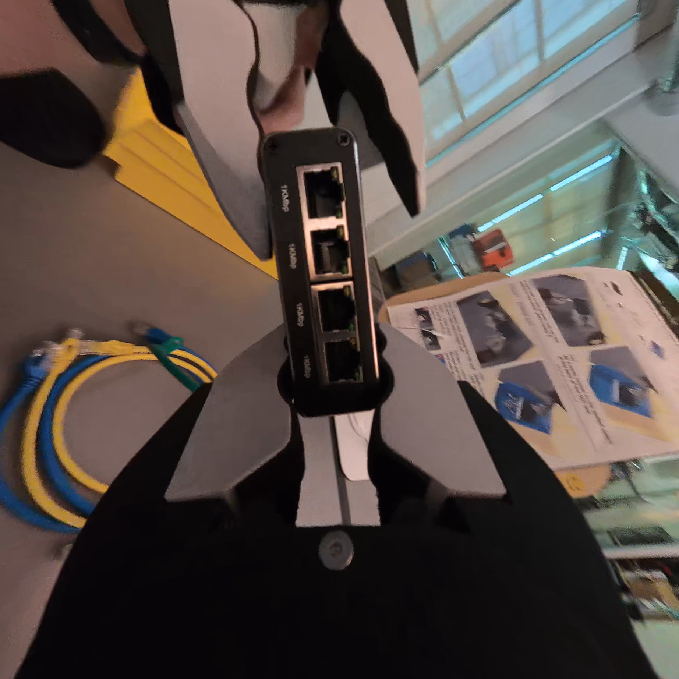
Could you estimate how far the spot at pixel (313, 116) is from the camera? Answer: about 259.6 cm
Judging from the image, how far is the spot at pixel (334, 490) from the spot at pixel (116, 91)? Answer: about 62.8 cm
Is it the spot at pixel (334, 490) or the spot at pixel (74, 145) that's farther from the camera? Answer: the spot at pixel (334, 490)
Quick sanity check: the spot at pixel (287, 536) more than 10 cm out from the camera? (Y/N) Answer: N
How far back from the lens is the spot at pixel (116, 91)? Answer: about 39.9 cm
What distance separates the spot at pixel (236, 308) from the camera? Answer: about 42.7 cm
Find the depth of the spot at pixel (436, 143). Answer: about 305.0 cm
